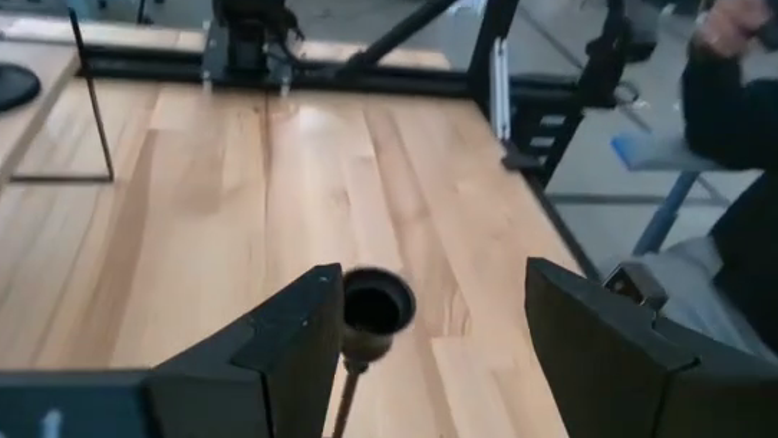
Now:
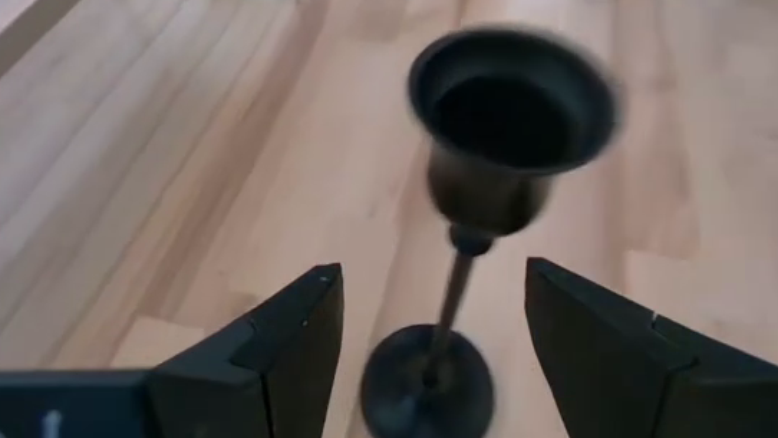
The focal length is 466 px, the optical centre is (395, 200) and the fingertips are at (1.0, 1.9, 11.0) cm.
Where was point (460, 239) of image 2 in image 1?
[351, 364]
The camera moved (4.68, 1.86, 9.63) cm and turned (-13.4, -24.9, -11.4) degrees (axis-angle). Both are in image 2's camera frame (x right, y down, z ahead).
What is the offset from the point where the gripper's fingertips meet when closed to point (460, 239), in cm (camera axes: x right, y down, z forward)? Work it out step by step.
Match in image 1: (351, 364)
Lens distortion: small
With the camera's turn undone = (351, 364) rotated by (13.4, 24.9, 11.4) degrees = (535, 261)
Shift in x = 535 - 460 = 75 px
Pixels from centre = 535 - 395 = 140 px
Depth = (focal length * move right - pixels from centre * move ahead) / shift = (466 * 4.68 - 140 * 9.63) / 75 = (2180.88 - 1348.2) / 75 = 832.68 / 75 = 11.1 cm
Right of the camera = (x - centre x) * depth / focal length = (460 - 395) * 11.1 / 466 = 1.5 cm
Down from the camera = (y - centre y) * depth / focal length = (239 - 200) * 11.1 / 466 = 0.9 cm
From the fingertips = (right, down, depth) - fingertips = (1.5, 0.9, 11.1) - (1.0, 1.9, 11.0) = (0.5, -1.0, 0.1) cm
Would the fingertips close on that exact spot? yes
